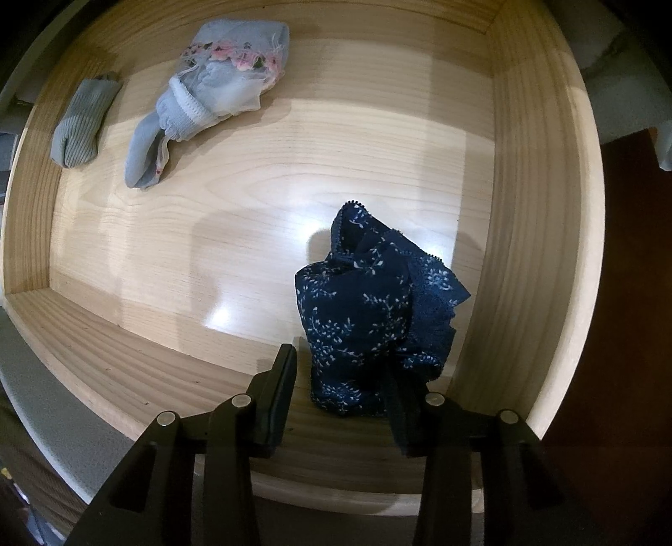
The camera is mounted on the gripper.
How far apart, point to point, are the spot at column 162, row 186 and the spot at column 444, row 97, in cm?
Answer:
15.5 cm
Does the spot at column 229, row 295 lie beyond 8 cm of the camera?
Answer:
yes
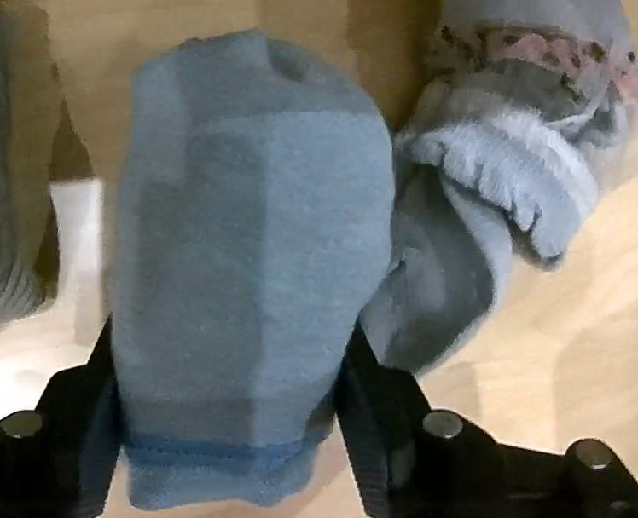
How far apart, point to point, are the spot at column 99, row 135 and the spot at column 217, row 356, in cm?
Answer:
6.8 cm
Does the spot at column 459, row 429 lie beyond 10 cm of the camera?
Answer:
no
